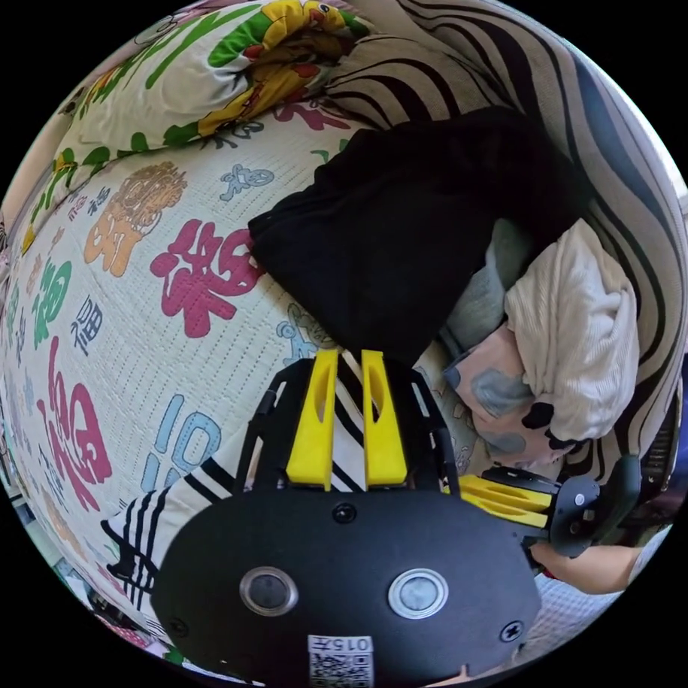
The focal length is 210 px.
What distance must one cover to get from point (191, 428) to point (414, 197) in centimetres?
32.7

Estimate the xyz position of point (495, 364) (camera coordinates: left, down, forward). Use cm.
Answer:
(-16.0, 2.1, 18.8)

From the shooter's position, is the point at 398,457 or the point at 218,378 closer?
the point at 398,457

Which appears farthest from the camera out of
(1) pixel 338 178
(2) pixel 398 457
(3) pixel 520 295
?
(1) pixel 338 178

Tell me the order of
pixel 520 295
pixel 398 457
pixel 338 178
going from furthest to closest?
pixel 338 178
pixel 520 295
pixel 398 457

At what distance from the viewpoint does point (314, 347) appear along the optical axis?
0.678 feet

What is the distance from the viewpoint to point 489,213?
0.548 feet

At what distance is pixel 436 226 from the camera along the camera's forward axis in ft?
0.568

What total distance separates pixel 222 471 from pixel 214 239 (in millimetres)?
244

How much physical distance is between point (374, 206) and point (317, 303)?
4.77 inches

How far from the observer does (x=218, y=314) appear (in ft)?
0.630

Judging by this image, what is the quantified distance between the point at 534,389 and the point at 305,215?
0.306m

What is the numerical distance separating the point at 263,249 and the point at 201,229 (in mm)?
102

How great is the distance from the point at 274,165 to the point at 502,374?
15.62 inches

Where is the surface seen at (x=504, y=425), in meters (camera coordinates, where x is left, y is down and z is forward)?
(-0.198, 0.101, 0.203)

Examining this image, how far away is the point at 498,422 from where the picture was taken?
0.203 metres

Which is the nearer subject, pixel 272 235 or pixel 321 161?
pixel 272 235

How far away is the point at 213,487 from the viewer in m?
0.147

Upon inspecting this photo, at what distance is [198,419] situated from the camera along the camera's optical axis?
17.3 centimetres

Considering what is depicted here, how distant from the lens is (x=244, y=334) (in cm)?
19.5

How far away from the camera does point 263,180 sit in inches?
8.75

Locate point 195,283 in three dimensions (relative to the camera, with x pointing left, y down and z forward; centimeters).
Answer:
(16.0, -6.5, 19.0)
